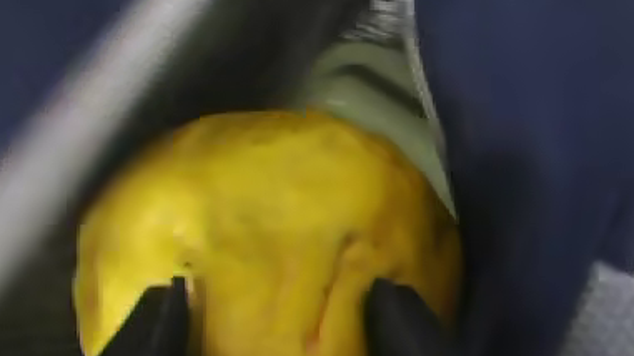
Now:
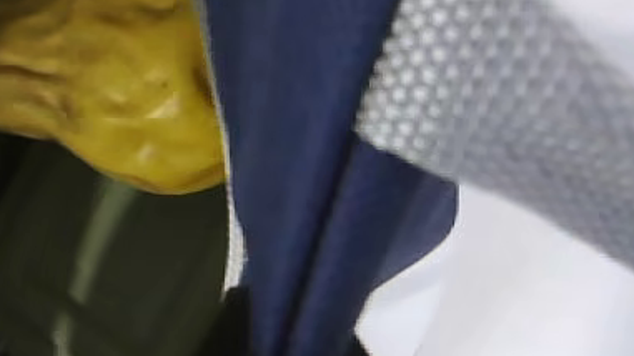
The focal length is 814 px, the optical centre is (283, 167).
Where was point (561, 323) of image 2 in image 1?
out of view
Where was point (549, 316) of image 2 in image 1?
out of view
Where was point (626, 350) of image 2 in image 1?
out of view
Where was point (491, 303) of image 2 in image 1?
out of view
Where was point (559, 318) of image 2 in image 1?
out of view
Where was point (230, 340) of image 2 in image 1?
on the gripper
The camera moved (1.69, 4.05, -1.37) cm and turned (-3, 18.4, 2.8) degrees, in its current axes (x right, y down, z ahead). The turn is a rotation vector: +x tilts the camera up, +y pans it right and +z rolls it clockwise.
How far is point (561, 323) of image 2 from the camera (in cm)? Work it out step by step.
Same point in image 1: out of view, so can't triangulate
Depth ≈ 28.7 cm
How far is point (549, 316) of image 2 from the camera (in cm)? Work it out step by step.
Same point in image 1: out of view, so can't triangulate
Depth ≈ 28.8 cm
